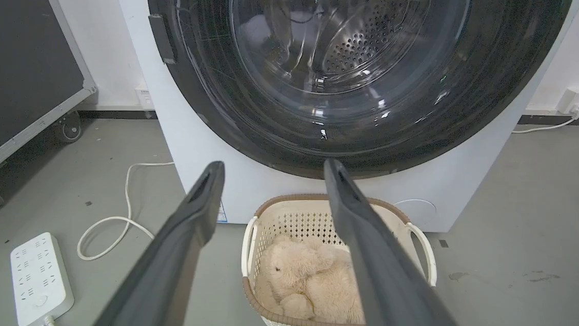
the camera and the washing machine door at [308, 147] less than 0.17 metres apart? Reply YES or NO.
NO

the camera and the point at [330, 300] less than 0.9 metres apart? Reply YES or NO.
YES

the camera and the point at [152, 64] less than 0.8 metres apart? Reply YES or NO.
YES

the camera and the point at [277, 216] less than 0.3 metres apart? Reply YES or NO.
NO

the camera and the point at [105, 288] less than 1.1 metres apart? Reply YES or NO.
YES

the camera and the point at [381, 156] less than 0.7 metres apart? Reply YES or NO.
YES

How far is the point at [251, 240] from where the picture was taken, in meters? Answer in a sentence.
I'd estimate 0.471 metres.

